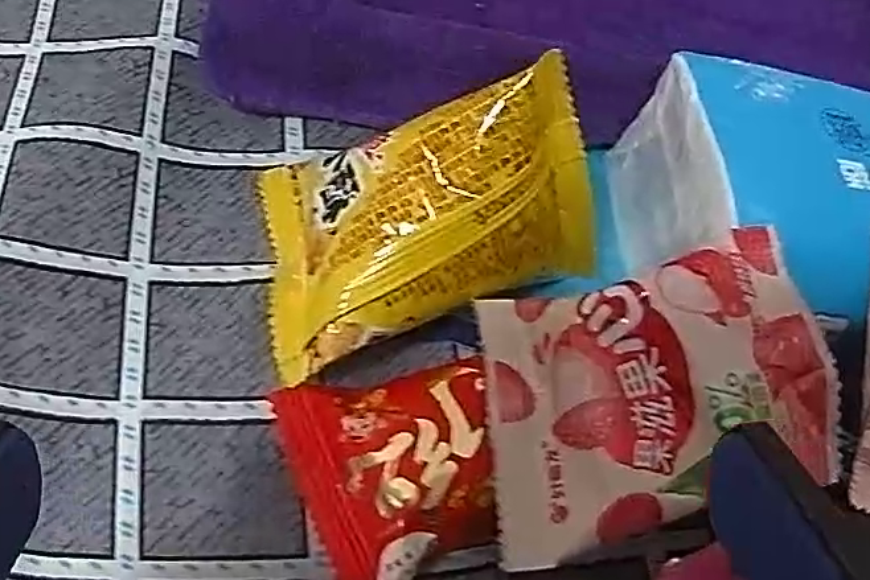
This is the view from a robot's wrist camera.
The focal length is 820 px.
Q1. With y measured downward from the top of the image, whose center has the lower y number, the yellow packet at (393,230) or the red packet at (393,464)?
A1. the yellow packet

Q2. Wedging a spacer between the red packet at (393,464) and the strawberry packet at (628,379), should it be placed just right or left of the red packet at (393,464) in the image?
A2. right

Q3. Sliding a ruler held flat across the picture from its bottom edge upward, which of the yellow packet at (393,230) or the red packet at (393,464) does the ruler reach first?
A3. the red packet

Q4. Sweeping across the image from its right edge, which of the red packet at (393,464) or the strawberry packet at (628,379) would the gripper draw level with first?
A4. the strawberry packet

